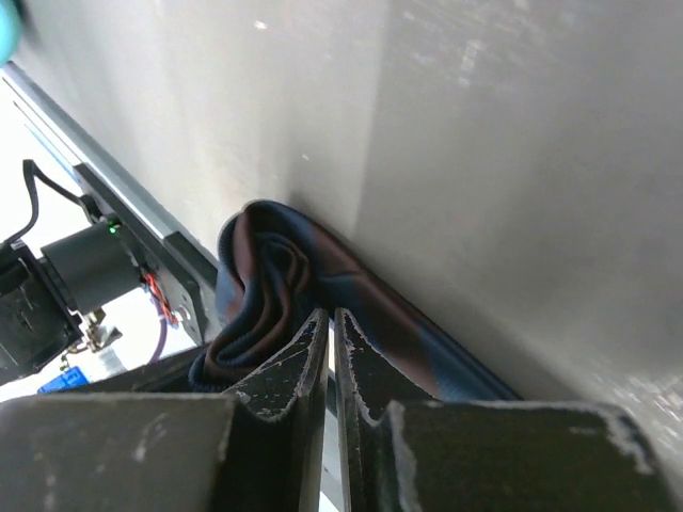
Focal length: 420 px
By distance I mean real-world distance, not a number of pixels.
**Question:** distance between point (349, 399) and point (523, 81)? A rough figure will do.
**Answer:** Measured point to point, point (349, 399) and point (523, 81) are 7 centimetres apart.

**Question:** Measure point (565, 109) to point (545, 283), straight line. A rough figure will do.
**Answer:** The distance separating point (565, 109) and point (545, 283) is roughly 4 centimetres.

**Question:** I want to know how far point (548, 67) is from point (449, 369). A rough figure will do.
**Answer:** The actual distance between point (548, 67) and point (449, 369) is close to 8 centimetres.

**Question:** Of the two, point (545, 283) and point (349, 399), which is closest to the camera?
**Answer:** Of point (545, 283) and point (349, 399), the shallower in depth is point (349, 399).

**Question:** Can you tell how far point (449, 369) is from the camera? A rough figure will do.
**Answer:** The camera is separated from point (449, 369) by 12 centimetres.

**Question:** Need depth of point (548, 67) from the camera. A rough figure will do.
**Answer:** The photo places point (548, 67) at a depth of 7 centimetres.

